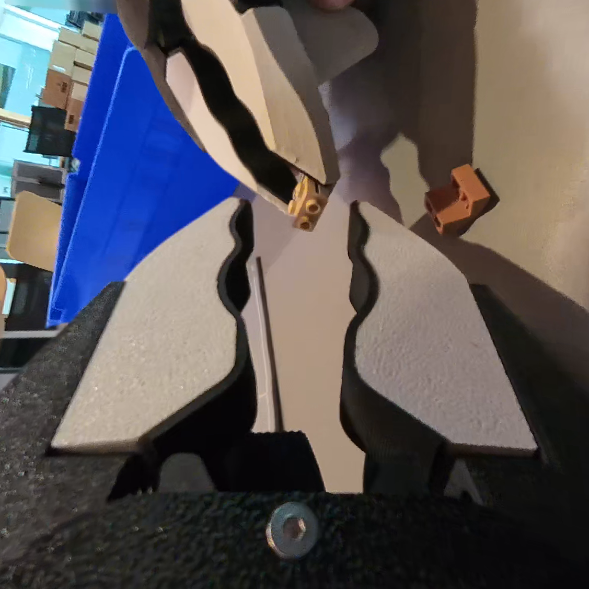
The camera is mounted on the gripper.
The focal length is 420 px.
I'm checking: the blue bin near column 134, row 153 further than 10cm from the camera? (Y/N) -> Y.
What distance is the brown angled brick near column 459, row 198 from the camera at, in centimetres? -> 14.5cm or so.
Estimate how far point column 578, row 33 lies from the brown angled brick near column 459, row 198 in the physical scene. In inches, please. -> approx 2.4in
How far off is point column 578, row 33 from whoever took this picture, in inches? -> I'd say 4.6in.
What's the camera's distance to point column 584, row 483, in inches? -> Its depth is about 2.4in.
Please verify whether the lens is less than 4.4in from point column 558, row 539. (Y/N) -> Y.
